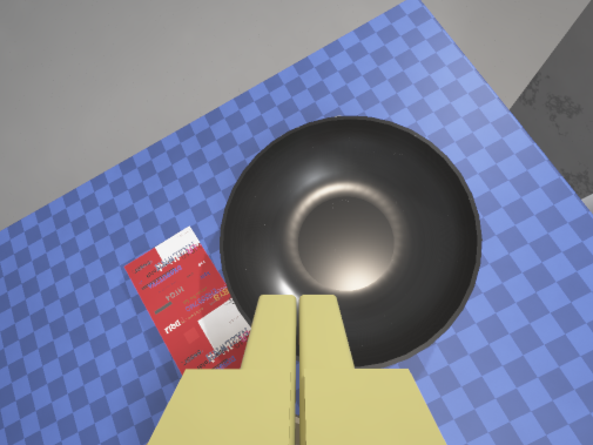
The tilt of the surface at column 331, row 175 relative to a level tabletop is 28°.
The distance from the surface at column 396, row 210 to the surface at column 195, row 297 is 182 millimeters.
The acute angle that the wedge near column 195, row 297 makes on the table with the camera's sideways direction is 55°.
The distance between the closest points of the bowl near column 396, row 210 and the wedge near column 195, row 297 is 31 millimeters.
